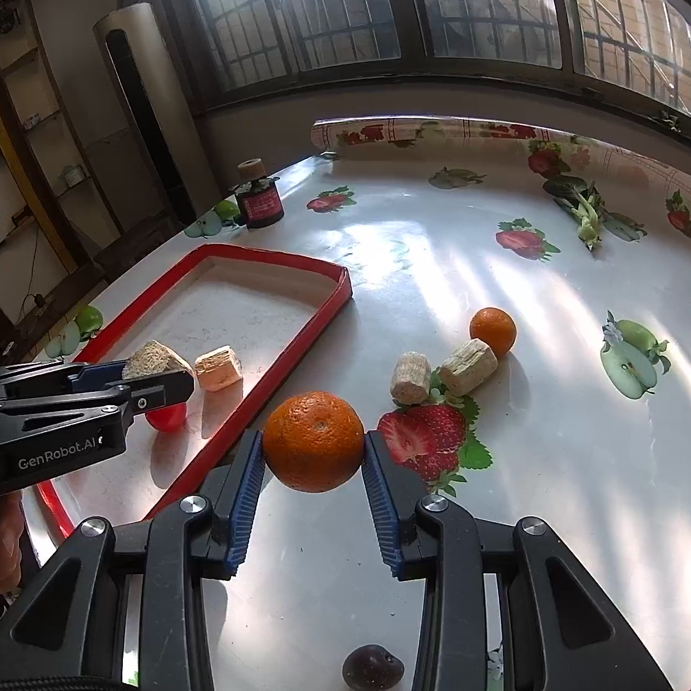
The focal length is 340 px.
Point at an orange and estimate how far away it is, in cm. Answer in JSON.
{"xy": [313, 441], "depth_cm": 10.7}
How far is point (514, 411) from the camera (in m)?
0.191
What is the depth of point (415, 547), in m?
0.064
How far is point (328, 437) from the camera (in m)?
0.107
